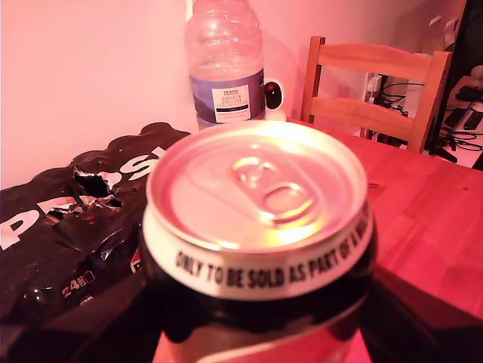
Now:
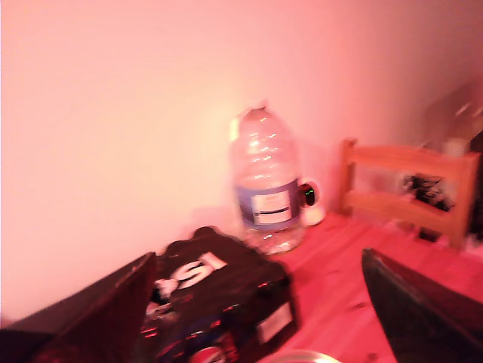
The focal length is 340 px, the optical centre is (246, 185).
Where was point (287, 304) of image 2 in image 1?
hidden
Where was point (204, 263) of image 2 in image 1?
[153, 157]
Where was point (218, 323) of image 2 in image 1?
hidden
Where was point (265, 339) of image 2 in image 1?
hidden
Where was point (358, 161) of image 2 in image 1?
[325, 63]
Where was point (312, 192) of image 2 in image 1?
[275, 94]
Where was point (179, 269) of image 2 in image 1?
[124, 163]
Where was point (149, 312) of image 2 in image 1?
[87, 204]
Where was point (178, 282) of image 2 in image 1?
[122, 175]
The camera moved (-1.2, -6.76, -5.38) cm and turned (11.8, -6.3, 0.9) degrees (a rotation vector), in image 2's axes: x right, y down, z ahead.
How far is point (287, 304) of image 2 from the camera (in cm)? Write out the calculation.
In image 1: hidden, so can't triangulate
Depth ≈ 55.5 cm
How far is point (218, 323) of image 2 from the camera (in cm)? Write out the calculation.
In image 1: hidden, so can't triangulate
Depth ≈ 47.5 cm
